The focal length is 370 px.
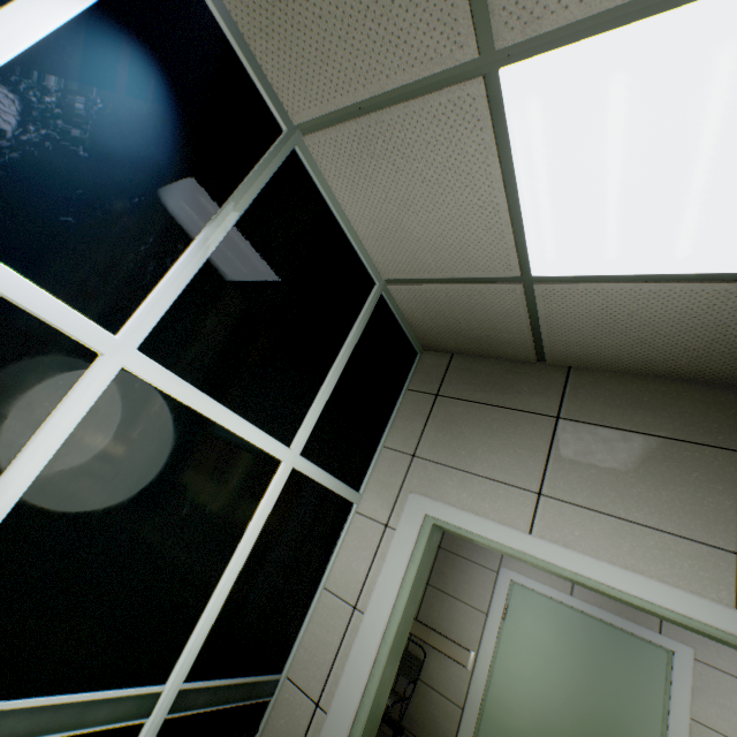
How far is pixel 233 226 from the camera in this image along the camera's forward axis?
61.2 inches

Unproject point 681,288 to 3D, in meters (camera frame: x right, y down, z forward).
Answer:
(1.37, -0.35, 1.61)

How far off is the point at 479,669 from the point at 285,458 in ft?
13.6

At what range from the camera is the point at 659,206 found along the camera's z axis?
137cm

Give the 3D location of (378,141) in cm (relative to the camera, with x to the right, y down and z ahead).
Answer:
(4, -99, 161)

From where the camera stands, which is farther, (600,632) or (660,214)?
(600,632)

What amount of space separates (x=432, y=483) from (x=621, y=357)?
4.43ft

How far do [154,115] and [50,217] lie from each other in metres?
0.51

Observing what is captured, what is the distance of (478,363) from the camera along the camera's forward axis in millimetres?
2732

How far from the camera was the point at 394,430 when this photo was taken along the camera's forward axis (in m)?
2.74

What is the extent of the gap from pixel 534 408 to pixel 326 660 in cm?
194

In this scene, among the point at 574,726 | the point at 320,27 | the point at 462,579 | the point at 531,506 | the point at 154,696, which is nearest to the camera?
the point at 320,27

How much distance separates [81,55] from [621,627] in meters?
5.84

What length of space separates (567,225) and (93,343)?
1858 millimetres

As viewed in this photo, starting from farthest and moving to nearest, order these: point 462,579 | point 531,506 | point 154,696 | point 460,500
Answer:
point 462,579
point 460,500
point 531,506
point 154,696

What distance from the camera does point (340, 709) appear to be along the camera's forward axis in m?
1.93

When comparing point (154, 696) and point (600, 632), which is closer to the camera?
point (154, 696)

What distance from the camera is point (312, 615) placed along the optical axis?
7.45 ft

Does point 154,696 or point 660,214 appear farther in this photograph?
point 154,696

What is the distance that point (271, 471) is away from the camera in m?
1.89

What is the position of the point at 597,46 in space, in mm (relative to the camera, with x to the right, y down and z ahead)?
(664, -935, 1070)

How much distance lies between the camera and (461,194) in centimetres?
166

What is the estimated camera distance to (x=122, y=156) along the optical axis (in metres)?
1.21
